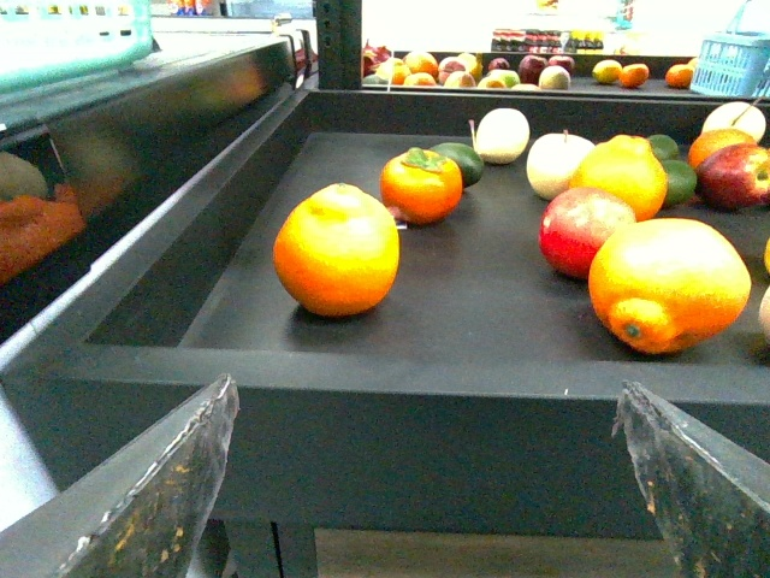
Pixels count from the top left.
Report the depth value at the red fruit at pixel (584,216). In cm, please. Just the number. 37.8
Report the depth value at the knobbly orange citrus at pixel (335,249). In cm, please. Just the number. 31.3
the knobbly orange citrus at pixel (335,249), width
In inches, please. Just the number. 3.6
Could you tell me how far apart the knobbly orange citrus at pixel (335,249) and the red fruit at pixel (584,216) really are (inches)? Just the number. 8.0
